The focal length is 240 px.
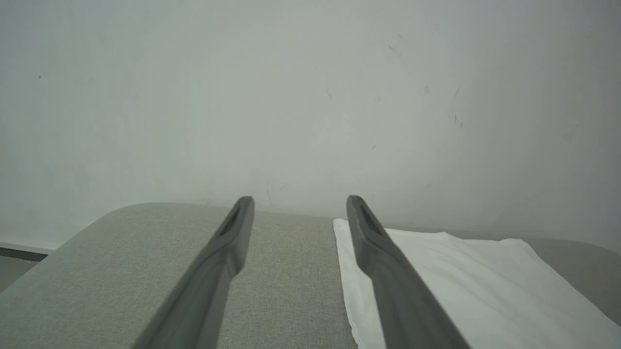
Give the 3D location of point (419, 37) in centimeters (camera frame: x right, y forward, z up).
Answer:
(21.4, 44.9, 25.3)

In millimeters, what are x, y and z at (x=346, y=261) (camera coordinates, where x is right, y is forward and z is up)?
(55, 342, -132)

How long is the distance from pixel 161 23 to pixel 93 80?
21.2 centimetres

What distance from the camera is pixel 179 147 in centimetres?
56.7

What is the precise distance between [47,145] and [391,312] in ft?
2.82

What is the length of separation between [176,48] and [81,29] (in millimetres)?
200

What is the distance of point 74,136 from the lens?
1.853 feet

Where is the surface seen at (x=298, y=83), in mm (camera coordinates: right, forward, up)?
(-20, 494, 178)

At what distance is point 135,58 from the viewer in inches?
18.96

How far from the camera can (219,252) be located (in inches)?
2.96

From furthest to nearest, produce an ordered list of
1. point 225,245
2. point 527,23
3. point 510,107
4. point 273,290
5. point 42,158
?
point 42,158 → point 510,107 → point 527,23 → point 273,290 → point 225,245

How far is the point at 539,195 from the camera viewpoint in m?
0.58

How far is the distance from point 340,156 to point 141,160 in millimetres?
488

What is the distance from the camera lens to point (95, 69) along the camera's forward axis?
493 millimetres

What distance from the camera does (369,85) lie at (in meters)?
0.49

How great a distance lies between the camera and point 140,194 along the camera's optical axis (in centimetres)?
62.8

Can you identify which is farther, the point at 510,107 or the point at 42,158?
the point at 42,158

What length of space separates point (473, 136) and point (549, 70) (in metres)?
0.19

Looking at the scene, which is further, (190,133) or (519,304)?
(190,133)

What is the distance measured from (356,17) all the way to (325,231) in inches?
15.76

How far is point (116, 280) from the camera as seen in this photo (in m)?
0.29

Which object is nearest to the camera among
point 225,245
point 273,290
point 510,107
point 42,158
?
point 225,245

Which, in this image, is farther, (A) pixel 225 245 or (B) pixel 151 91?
(B) pixel 151 91
